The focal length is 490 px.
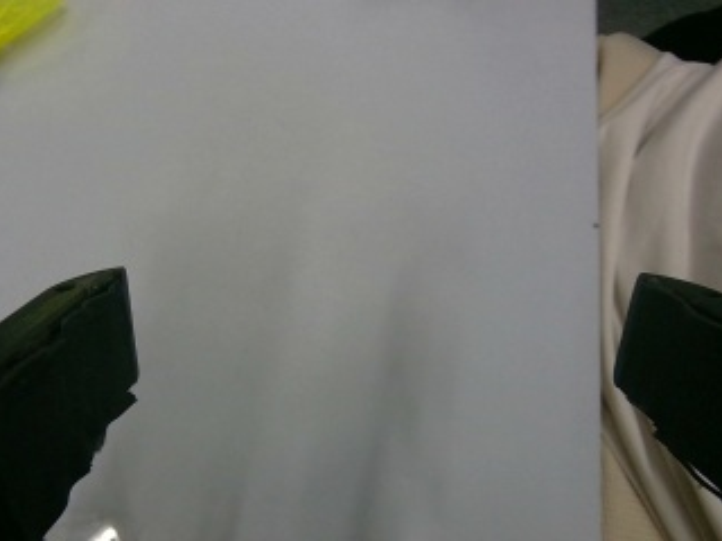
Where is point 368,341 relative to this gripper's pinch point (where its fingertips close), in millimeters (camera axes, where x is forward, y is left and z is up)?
(96, 0, -24)

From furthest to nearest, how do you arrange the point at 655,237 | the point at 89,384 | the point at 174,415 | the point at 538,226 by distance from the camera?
the point at 655,237 → the point at 538,226 → the point at 174,415 → the point at 89,384

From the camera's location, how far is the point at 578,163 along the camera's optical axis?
0.799 ft

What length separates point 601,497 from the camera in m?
0.190

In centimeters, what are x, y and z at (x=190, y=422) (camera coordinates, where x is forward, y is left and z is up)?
(19.3, 6.9, -6.2)

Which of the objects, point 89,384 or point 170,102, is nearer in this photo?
point 89,384

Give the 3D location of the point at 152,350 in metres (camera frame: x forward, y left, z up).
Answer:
(0.203, 0.090, -0.034)

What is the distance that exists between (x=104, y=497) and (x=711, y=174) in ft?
1.043

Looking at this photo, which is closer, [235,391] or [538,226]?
[235,391]

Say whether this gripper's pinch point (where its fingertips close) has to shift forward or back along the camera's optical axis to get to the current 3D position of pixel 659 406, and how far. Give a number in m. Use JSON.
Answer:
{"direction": "back", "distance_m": 0.029}

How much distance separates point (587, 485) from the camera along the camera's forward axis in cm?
19.1

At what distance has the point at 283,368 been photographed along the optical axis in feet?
0.666

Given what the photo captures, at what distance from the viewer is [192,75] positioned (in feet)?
0.845

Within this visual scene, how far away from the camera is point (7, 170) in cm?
23.3

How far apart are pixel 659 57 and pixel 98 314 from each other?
0.394m

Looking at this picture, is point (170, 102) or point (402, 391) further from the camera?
point (170, 102)

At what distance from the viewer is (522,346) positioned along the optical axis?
0.210m

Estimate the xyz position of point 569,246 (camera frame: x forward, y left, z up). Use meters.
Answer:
(0.227, -0.094, 0.011)

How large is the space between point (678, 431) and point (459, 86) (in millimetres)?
216

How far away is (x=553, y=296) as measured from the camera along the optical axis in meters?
0.219

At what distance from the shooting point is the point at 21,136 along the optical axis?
24.0 cm

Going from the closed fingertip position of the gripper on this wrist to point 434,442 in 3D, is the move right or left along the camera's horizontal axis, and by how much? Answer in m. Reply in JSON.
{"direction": "right", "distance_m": 0.026}

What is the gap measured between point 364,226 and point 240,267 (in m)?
0.060

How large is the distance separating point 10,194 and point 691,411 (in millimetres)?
275

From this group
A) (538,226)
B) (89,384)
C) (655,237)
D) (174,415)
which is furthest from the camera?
(655,237)

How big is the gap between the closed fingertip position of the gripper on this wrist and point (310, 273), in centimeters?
10.9

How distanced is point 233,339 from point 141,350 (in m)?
0.040
